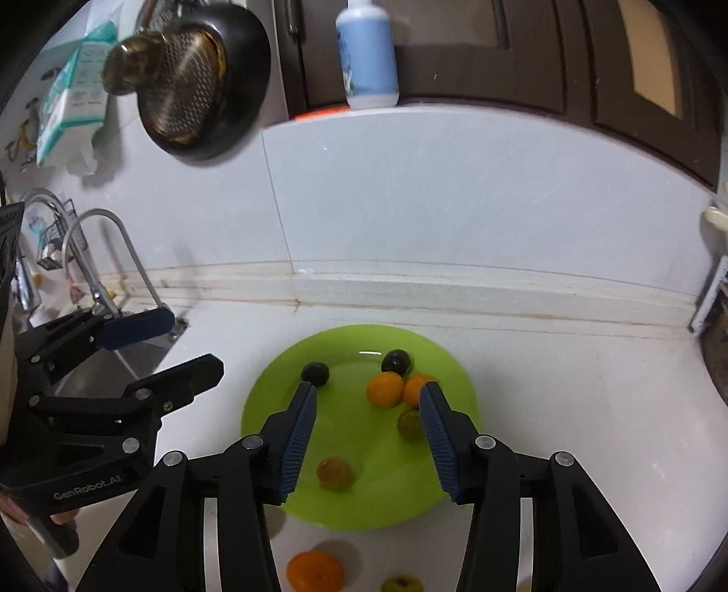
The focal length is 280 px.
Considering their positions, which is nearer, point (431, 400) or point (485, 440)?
point (485, 440)

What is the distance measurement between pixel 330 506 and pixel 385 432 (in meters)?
0.08

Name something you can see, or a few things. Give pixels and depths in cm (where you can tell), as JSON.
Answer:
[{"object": "small green fruit", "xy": [401, 584]}, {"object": "brownish fruit", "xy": [335, 474], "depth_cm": 18.6}, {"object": "green plate", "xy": [364, 501], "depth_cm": 17.9}]

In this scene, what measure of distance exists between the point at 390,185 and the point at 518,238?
15.9cm

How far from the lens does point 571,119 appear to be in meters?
0.21

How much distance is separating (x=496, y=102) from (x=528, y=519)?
1.402ft

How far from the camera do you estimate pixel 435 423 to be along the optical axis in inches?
3.68

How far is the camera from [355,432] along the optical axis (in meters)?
0.24

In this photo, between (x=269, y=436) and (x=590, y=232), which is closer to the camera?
(x=269, y=436)

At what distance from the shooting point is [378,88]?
0.716 ft

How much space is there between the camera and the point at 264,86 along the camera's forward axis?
0.699 ft

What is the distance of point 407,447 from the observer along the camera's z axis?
0.716 ft

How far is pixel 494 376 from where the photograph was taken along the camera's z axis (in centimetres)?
26.9

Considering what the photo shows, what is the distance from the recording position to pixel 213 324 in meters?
0.38

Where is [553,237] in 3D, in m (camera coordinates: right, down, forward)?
(0.219, -0.089, 0.269)

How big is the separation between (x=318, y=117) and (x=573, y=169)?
0.28 meters

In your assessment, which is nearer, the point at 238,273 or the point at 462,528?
the point at 462,528

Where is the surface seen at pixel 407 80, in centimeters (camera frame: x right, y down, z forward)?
(4.7, -27.6, 24.5)
